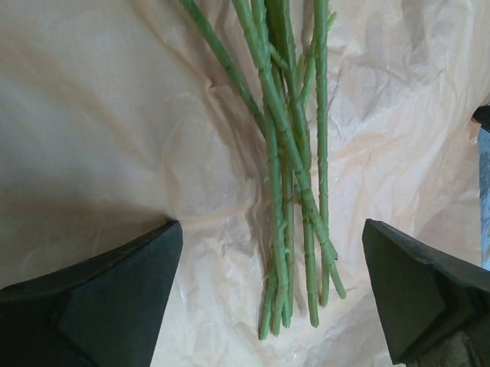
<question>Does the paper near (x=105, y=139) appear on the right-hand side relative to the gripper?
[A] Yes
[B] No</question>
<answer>B</answer>
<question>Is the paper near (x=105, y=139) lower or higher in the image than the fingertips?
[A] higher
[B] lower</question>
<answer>A</answer>
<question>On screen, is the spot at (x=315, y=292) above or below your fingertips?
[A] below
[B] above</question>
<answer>A</answer>
